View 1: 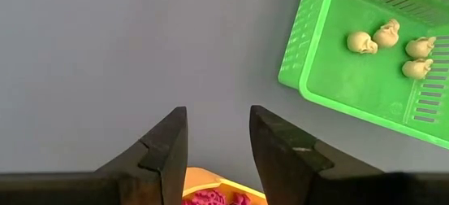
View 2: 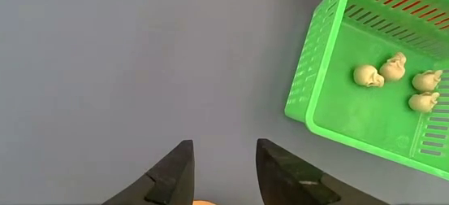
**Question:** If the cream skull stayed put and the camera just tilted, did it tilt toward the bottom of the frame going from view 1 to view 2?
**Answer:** no

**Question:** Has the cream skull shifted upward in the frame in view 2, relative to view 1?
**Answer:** no

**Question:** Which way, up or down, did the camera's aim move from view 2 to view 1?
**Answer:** down

